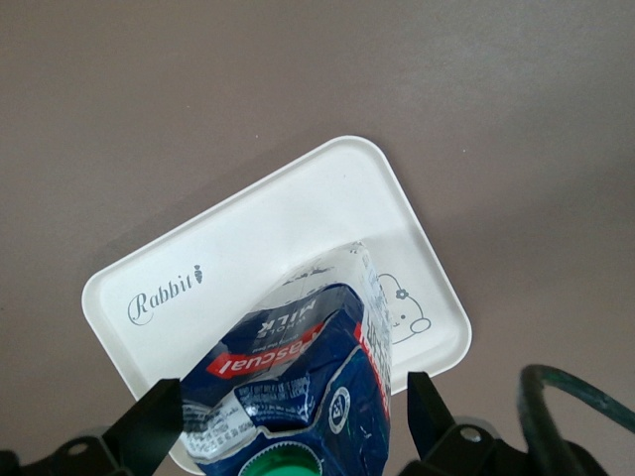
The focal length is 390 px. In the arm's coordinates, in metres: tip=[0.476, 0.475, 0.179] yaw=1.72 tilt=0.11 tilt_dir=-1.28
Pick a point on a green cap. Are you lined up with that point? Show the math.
Green cap: at (288, 458)
Where the gripper would land: (294, 379)
Gap right in the image ≈ 0.006 m
Gap up in the image ≈ -0.003 m
Image right, in the arm's axes = (cos(yaw), sin(yaw)) = (cos(1.72), sin(1.72)) = (-0.149, 0.989)
Image up, in the arm's axes = (-sin(yaw), cos(yaw)) = (-0.989, -0.149)
Move = gap right × image right + gap up × image up = 0.006 × (-0.149, 0.989) + (-0.003) × (-0.989, -0.149) = (0.002, 0.006) m
New position = tip + move = (0.476, 0.475) + (0.002, 0.006) = (0.478, 0.481) m
Distance to move = √(0.002² + 0.006²) = 0.006 m
Lined up (within 0.02 m)? 0.006 < 0.02, so yes
